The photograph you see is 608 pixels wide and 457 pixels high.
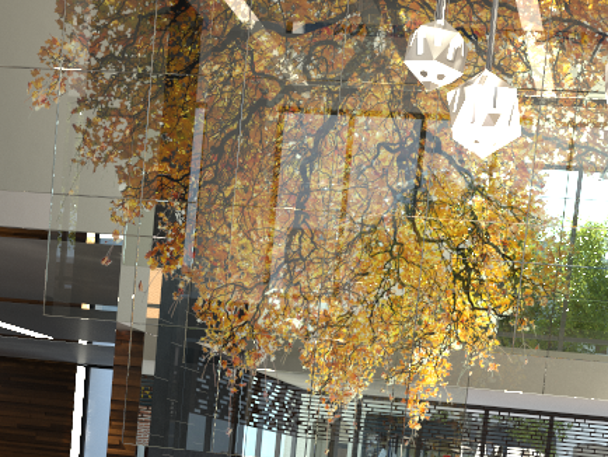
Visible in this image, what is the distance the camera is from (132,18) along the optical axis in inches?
245

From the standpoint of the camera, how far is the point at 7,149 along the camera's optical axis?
6.27 metres

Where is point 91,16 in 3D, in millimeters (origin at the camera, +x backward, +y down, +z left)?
(-6286, -915, 968)

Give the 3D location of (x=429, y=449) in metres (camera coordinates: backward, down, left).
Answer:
(-6.34, 1.11, -0.65)

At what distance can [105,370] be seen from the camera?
16.8 meters

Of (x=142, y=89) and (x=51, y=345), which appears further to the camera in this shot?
(x=51, y=345)

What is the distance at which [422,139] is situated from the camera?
5741mm

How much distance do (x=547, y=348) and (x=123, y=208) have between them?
2.10 m

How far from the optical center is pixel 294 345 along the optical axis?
5.70 meters

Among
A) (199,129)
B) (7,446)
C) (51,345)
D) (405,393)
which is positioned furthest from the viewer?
(7,446)

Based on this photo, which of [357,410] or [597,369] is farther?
[597,369]

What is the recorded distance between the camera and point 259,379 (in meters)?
5.71

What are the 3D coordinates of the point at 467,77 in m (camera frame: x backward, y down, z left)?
(-5.74, -0.63, -0.72)

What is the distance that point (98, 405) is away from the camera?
1673 cm

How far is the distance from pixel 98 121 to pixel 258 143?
789 mm

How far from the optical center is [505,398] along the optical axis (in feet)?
20.7

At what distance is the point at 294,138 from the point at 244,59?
1.40 feet

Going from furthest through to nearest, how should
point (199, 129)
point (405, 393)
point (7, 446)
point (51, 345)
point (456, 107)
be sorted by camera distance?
point (7, 446) > point (51, 345) > point (199, 129) > point (405, 393) > point (456, 107)

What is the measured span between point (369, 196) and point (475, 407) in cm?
131

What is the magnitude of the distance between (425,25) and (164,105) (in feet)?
17.7

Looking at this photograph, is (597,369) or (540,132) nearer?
(540,132)

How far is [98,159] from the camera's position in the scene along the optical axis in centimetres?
614

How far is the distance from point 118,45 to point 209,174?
29.2 inches
